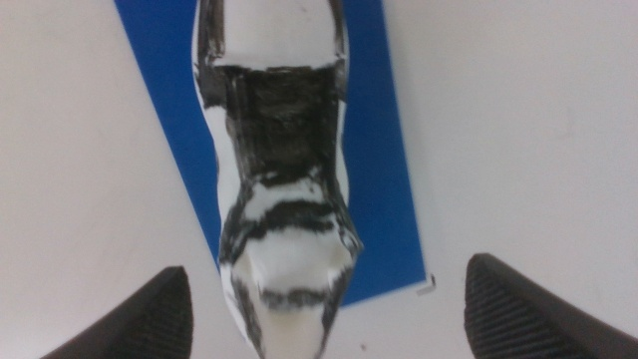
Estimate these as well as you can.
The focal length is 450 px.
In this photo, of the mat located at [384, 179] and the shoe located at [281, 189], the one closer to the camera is the shoe.
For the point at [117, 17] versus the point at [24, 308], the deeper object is the point at [24, 308].
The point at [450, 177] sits 9 inches from the camera.
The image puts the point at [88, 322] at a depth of 8 inches.
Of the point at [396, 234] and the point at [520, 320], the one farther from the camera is the point at [396, 234].
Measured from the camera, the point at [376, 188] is 8 inches away.
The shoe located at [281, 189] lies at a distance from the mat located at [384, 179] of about 3 inches.
